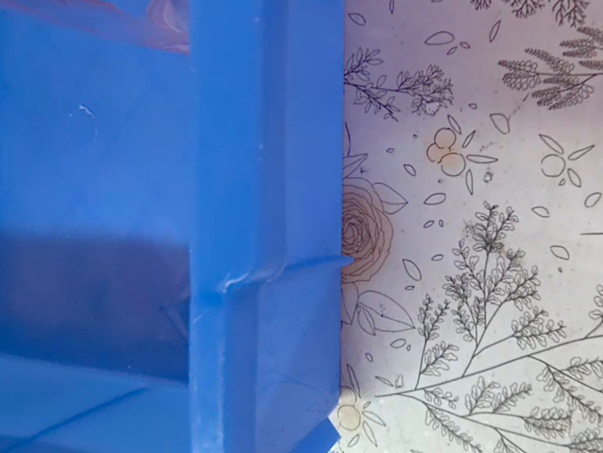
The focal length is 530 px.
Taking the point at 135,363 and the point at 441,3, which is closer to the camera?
the point at 441,3

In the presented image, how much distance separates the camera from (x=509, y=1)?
0.600ft

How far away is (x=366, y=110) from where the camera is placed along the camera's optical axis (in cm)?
21.2

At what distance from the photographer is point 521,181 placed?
18.3cm

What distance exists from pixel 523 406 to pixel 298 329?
8.9 centimetres

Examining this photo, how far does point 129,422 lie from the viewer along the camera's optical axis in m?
0.22

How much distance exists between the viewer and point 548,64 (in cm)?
17.7

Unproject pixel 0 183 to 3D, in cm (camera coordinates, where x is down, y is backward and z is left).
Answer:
(-2.2, -30.7, 15.3)

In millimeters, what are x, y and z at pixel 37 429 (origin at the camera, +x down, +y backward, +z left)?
(71, -219, 96)

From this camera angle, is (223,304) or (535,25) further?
(535,25)

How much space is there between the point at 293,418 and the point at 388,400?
5.4cm

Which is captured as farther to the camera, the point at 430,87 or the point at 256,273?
the point at 430,87

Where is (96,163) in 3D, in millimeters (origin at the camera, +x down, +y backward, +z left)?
(-29, -275, 95)

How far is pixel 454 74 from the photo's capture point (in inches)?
7.63

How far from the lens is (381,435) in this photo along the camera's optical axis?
21.5 cm

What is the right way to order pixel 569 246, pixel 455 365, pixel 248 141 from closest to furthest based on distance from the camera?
pixel 248 141, pixel 569 246, pixel 455 365

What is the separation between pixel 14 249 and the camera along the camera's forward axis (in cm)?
30.4

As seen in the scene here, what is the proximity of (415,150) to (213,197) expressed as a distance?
10.2 cm

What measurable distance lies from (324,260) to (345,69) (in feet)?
0.25

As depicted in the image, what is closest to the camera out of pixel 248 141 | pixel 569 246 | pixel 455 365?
pixel 248 141

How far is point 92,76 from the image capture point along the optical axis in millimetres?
274

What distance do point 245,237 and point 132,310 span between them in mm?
162
